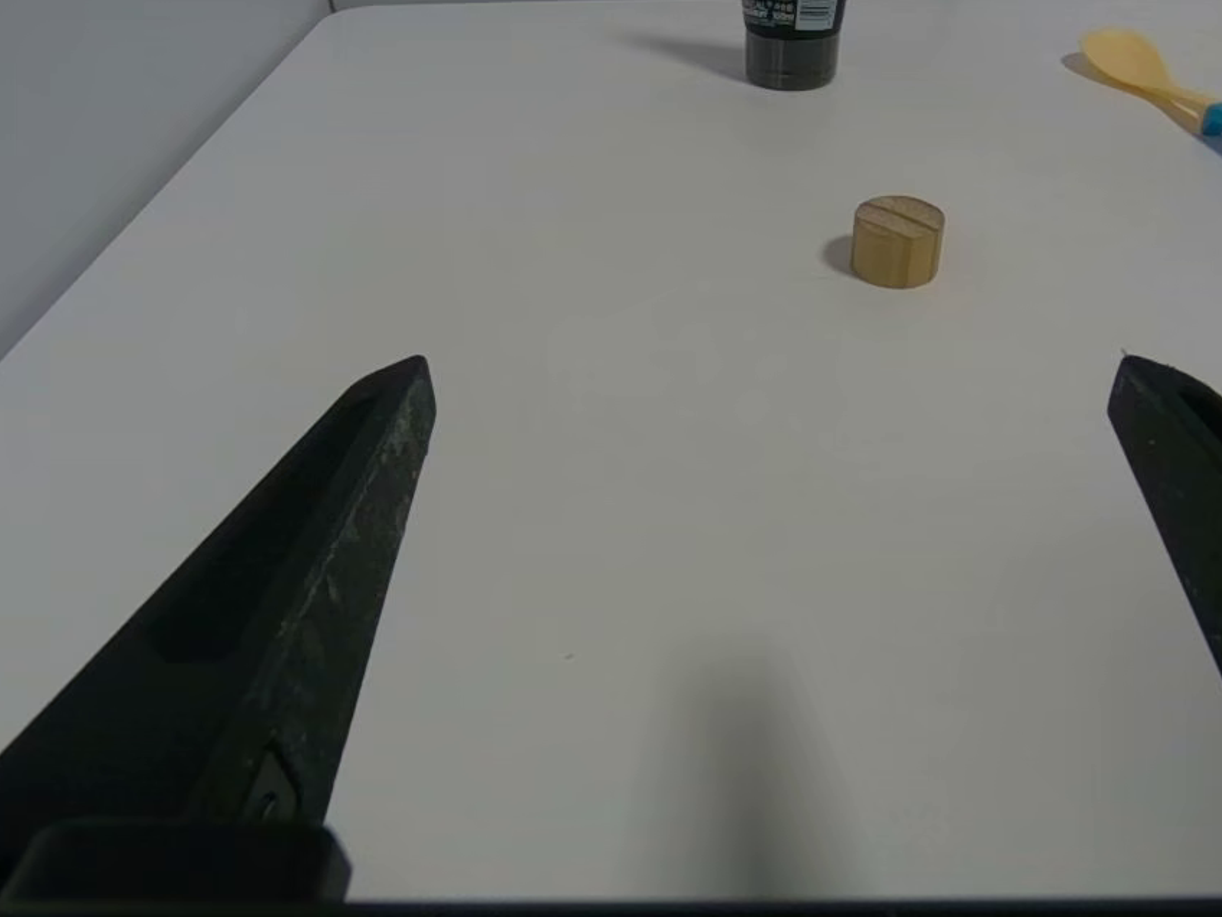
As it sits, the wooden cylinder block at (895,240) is twenty-two millimetres tall.
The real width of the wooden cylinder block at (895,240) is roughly thirty-one millimetres.
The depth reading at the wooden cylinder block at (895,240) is three hundred twenty-five millimetres.
